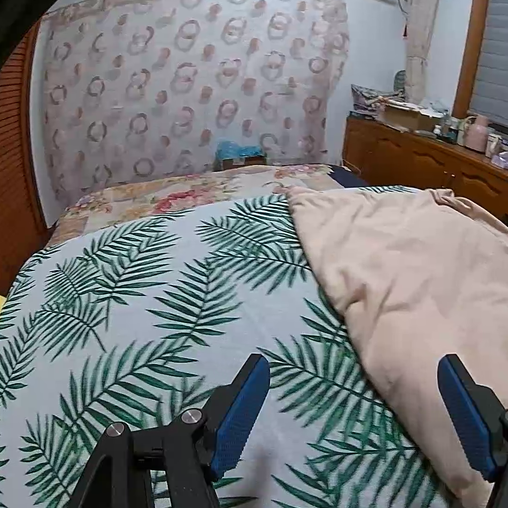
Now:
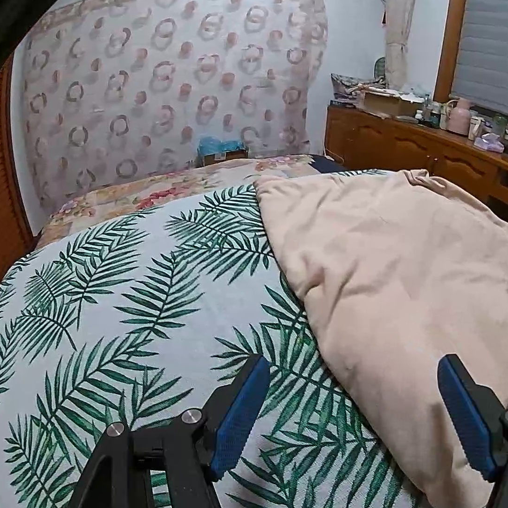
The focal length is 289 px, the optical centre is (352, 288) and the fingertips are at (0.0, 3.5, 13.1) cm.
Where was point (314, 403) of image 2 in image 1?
[357, 413]
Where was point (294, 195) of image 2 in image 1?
[327, 209]
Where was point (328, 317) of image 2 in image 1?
[370, 332]
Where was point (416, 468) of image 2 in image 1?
[454, 474]
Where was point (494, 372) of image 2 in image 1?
out of view
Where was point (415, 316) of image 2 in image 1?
[449, 335]
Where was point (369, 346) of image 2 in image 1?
[408, 361]
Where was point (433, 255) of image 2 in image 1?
[463, 276]
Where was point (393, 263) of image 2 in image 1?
[426, 282]
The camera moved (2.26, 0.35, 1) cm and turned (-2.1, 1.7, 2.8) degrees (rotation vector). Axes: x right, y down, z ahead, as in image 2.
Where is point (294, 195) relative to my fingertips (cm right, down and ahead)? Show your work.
Match in image 1: (327, 209)
Lens distortion: too large to triangulate
Estimated depth ≈ 31.6 cm
Right of the camera ≈ -6.7 cm
Down from the camera ≈ -10.6 cm
Offset = (right, down, depth) − fingertips = (-6.7, -10.6, 31.6) − (0.0, 3.5, 13.1) = (-6.7, -14.1, 18.5) cm
If I closed now, would that point be between the fingertips? no
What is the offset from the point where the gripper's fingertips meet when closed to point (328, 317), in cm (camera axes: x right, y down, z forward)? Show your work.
Match in image 1: (370, 332)
Lens distortion: small
Without the rotation = (370, 332) rotated by (2.1, -1.7, -2.8) degrees = (363, 320)
Shift in x = 363 − 328 = 35 px
Pixels from centre = 363 − 352 = 11 px
Depth = (focal length × move right − pixels from centre × move ahead) / shift = (289 × 2.26 − 11 × 1) / 35 = (653.14 − 11) / 35 = 642.14 / 35 = 18.3 cm
Right of the camera = (x − centre x) × depth / focal length = (328 − 352) × 18.3 / 289 = -1.5 cm
Down from the camera = (y − centre y) × depth / focal length = (317 − 288) × 18.3 / 289 = 1.8 cm
Offset = (right, down, depth) − fingertips = (-1.5, 1.8, 18.3) − (0.0, 3.5, 13.1) = (-1.5, -1.7, 5.2) cm
If I closed now, would that point be between the fingertips? no
